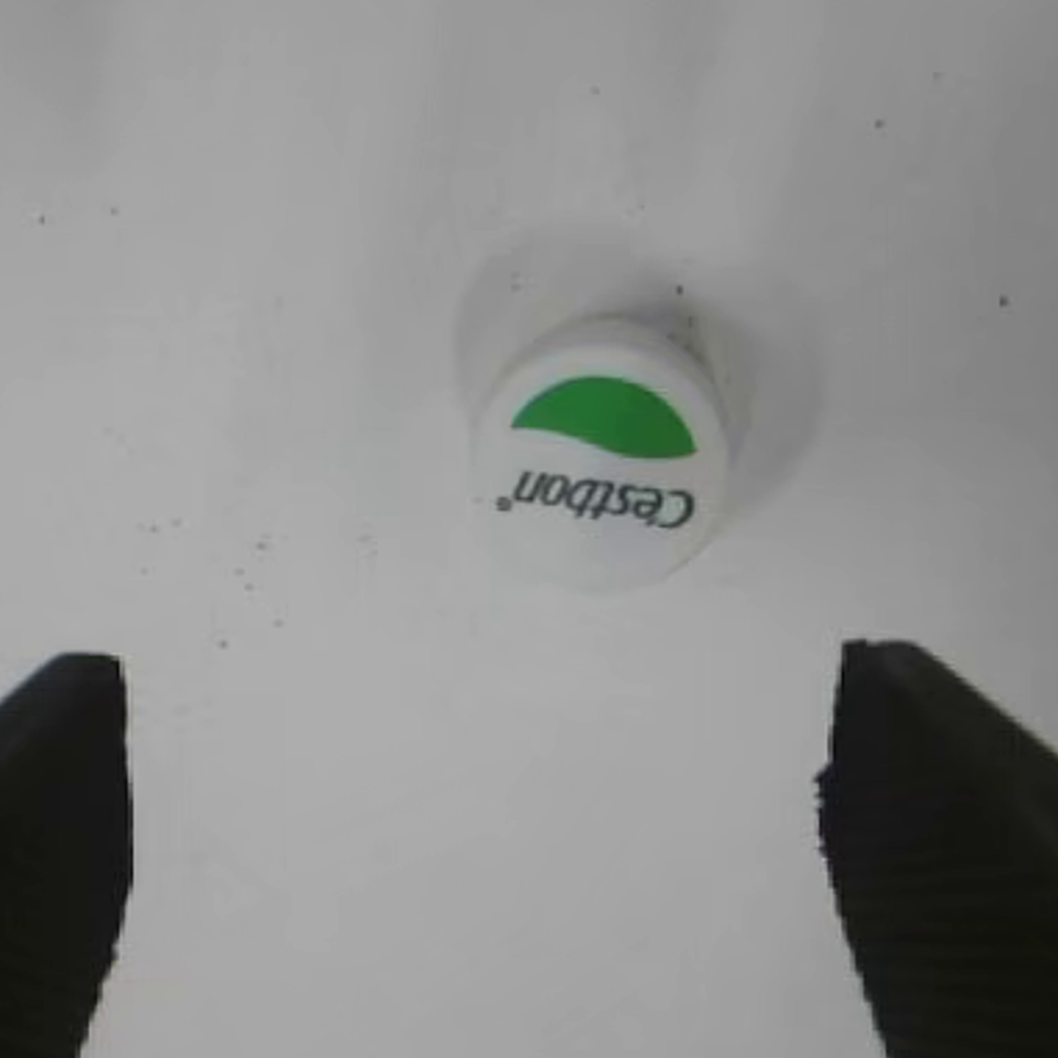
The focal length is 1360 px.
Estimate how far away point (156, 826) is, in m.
0.194
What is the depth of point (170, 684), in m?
0.186
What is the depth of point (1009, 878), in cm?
8.5
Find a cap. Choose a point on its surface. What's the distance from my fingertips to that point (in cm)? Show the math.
Where the fingertips would meet: pixel (482, 750), depth ≈ 12.1 cm
Cap: pixel (601, 445), depth ≈ 15.8 cm
Forward = object depth − fingertip depth = 15.8 − 12.1 = 3.7 cm
Right of the fingertips ≈ 1.3 cm
Down from the fingertips ≈ -2.8 cm
Straight-line distance = √(forward² + right² + down²) = √(3.7² + 1.3² + (-2.8)²) = 4.8 cm
